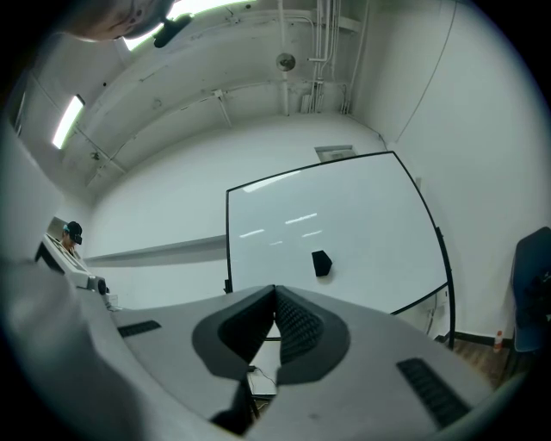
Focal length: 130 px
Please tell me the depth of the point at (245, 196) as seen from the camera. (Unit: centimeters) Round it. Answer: 78 cm
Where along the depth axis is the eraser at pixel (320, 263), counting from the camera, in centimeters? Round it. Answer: 53 cm
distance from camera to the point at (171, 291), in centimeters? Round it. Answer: 85 cm
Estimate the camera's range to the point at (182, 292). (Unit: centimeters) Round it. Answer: 85 cm
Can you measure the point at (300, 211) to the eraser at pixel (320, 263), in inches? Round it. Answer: 11 in
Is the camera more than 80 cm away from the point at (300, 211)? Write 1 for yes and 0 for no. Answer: 0
